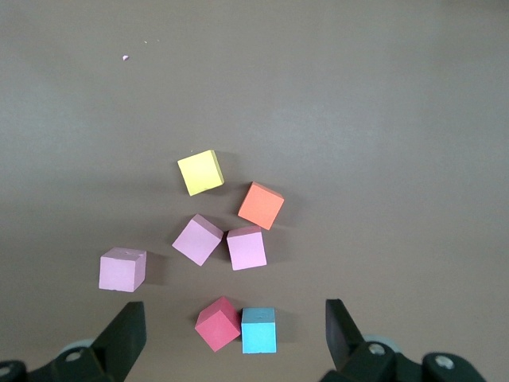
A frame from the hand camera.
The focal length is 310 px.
Depth-wise, along the approach, the orange-red cube near (260, 207) lies in front of the fingers by 359 millimeters.
The lateral move that lines the hand up with the orange-red cube near (260, 207) is 21 millimeters right.
To aim directly at the yellow block near (200, 170), the end effector must shift, in its own camera frame, up.
The approach-axis offset between the TCP and the pink block near (122, 264) is 360 millimeters.
The along-axis distance from the fingertips to the light purple block near (200, 236) works out to 361 millimeters.
The fingertips would draw even with the yellow block near (200, 170) after a forward move of 362 millimeters.
